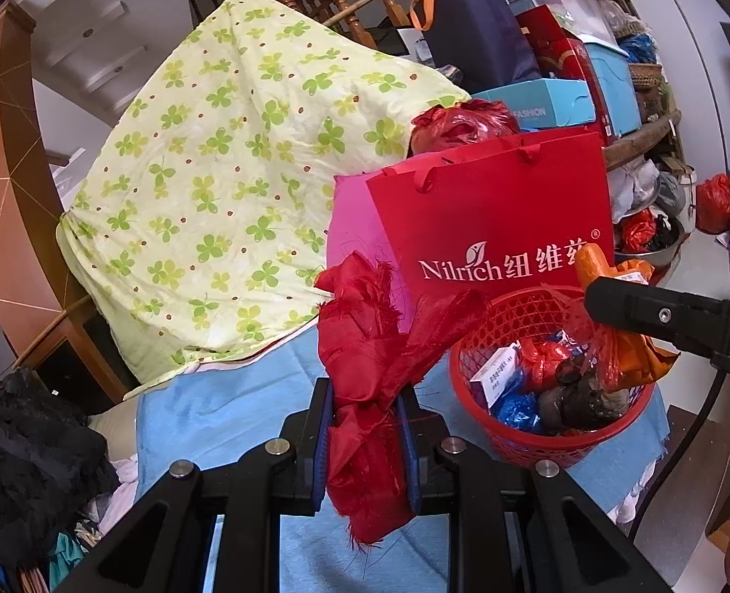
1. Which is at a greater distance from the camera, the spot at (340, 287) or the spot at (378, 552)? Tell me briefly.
the spot at (378, 552)
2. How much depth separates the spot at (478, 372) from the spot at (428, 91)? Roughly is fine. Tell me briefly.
Just about 29 cm.
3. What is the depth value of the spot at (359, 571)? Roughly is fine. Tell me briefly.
I'd say 25 cm.
